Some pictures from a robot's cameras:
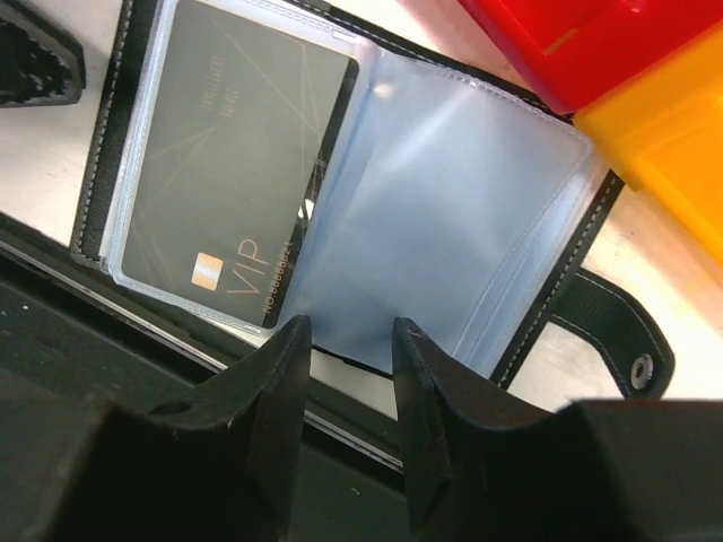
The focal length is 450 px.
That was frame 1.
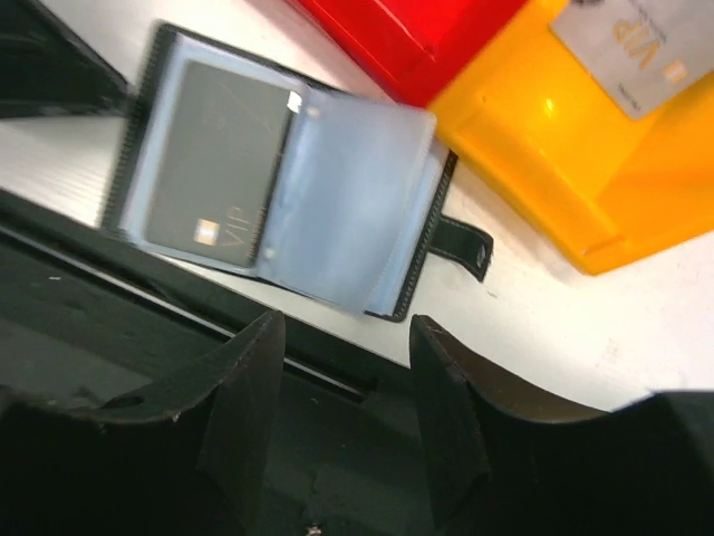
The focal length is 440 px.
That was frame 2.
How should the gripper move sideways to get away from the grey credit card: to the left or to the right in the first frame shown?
Right.
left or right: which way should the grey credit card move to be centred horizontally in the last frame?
Right.
